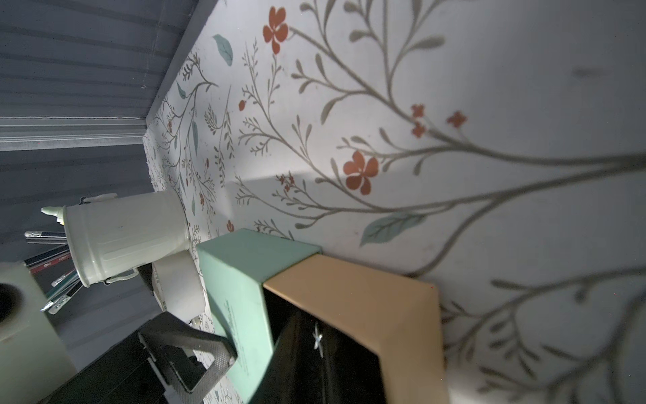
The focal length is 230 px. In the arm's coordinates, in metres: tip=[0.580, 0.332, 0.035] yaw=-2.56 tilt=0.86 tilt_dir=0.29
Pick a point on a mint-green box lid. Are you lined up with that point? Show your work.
Mint-green box lid: at (243, 257)
Where the gripper would land, going straight down: (343, 306)
Offset right in the image ≈ -0.046 m
Offset up in the image ≈ 0.015 m
Image right, in the arm's axes = (cos(yaw), sin(yaw)) = (cos(-2.56), sin(-2.56)) = (-0.836, -0.549)
Image up, in the arm's axes = (-sin(yaw), cos(yaw)) = (0.549, -0.836)
Move = offset right · image right + offset up · image up = -0.046 · (-0.836, -0.549) + 0.015 · (0.549, -0.836) = (0.047, 0.013) m
New position = tip + move = (0.580, 0.332) + (0.047, 0.013) = (0.627, 0.345) m
Length of the move = √(0.047² + 0.013²) = 0.049 m
Lined up (within 0.02 m)? 0.049 ≥ 0.02, so no
